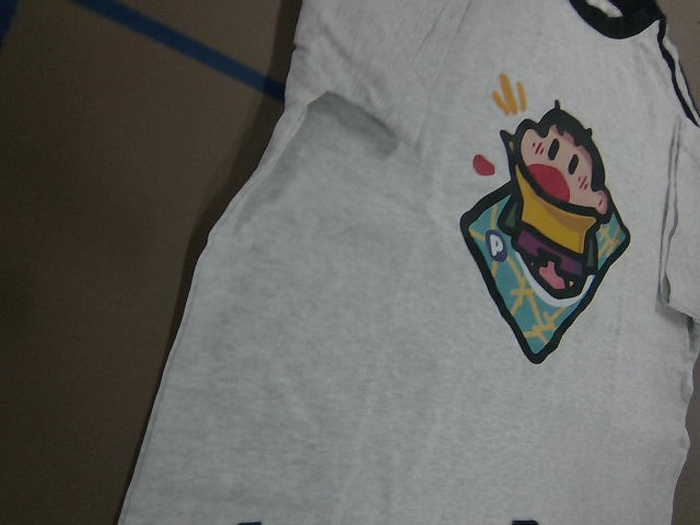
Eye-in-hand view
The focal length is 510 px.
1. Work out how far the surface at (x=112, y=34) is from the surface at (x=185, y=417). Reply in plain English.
About 18.6 cm, straight-line.
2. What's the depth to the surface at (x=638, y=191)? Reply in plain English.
I'd say 48.2 cm.
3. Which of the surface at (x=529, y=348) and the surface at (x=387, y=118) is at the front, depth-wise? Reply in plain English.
The surface at (x=387, y=118) is closer to the camera.
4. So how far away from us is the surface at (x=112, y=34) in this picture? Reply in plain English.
Close to 23.6 cm.
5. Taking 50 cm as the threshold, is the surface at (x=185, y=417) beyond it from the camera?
Nope.
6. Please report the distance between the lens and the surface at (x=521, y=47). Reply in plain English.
The depth is 39.1 cm.
